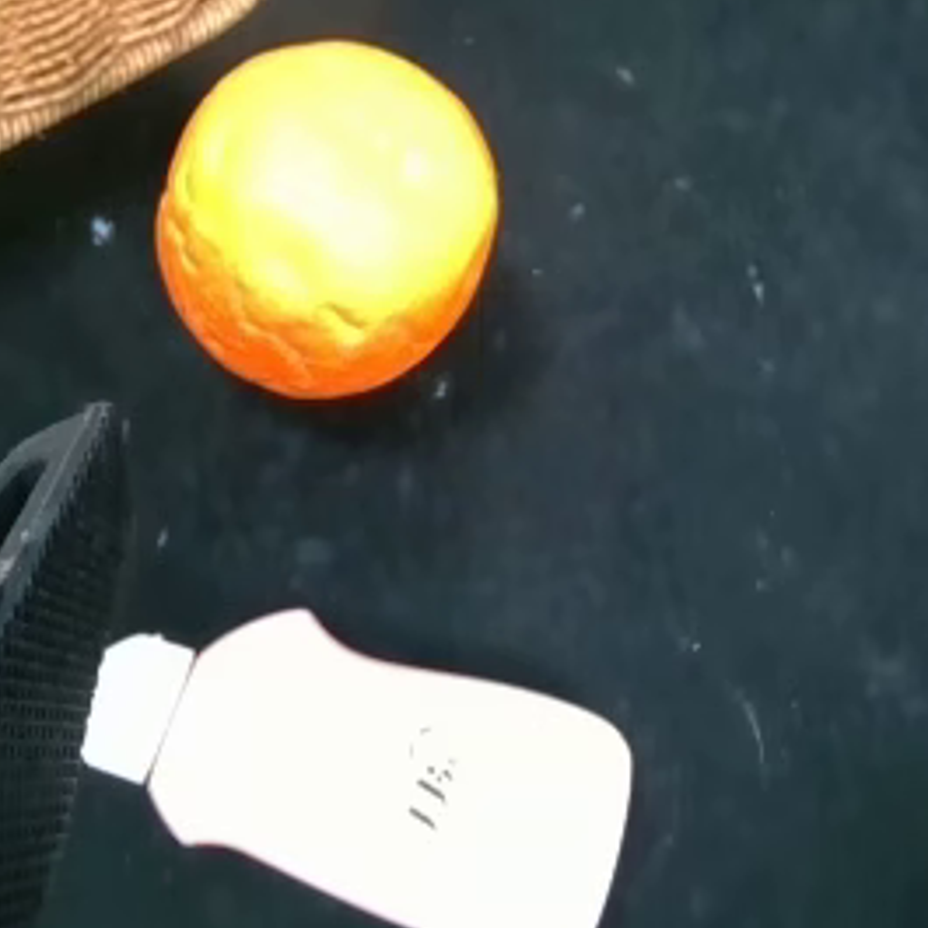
Question: Determine the physical width of the orange. Give it in millimetres.
Answer: Something like 65 millimetres.

